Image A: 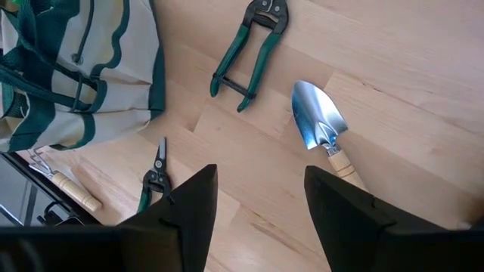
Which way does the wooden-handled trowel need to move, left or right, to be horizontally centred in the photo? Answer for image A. Left.
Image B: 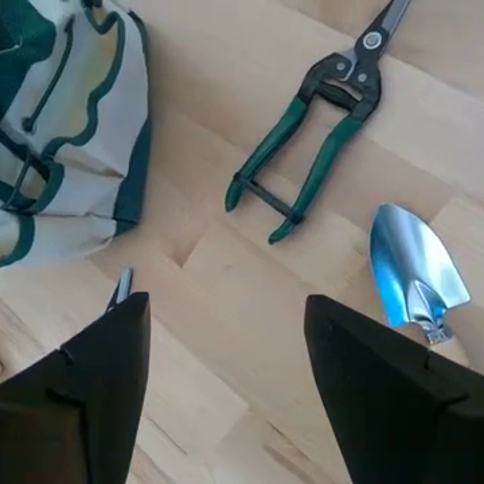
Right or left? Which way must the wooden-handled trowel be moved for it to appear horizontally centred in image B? Left.
